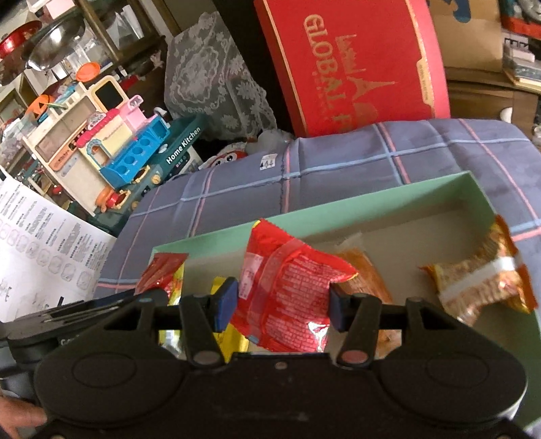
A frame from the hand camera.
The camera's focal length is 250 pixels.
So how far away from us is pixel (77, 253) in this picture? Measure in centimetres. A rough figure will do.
about 47 centimetres

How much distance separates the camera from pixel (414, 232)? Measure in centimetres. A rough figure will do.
about 24 centimetres

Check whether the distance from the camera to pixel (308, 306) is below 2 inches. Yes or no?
no

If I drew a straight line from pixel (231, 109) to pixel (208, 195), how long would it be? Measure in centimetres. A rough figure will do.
about 57 centimetres

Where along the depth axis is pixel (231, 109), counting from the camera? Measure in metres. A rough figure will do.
about 0.86 metres

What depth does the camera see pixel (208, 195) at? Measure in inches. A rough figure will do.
about 17 inches

